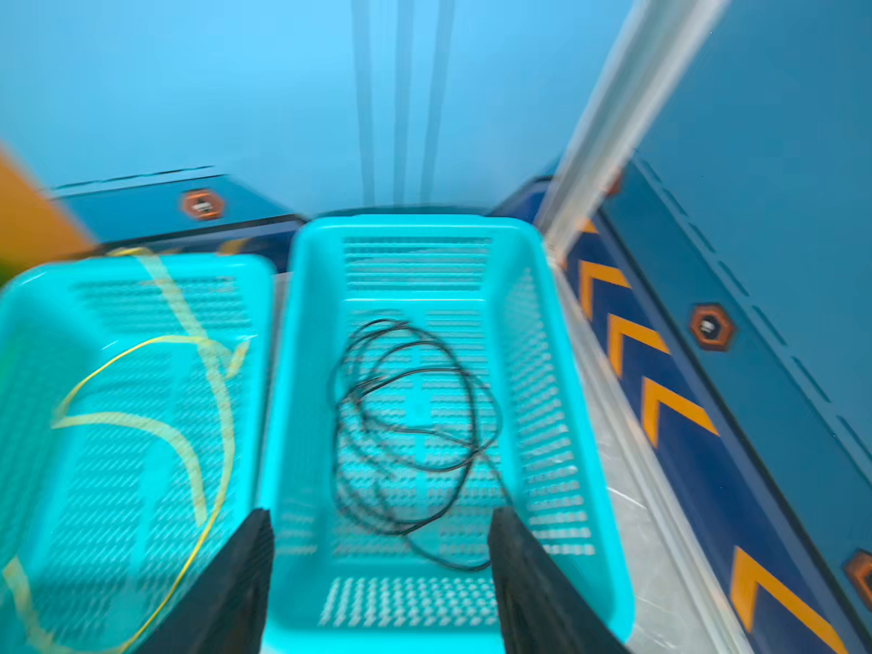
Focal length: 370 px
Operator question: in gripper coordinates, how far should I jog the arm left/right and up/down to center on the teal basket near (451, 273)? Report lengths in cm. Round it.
8 cm to the right, then 7 cm down
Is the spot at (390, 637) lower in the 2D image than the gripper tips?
Yes
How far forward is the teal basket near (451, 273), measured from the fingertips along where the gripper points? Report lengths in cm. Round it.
About 37 cm
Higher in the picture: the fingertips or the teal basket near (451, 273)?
The teal basket near (451, 273)
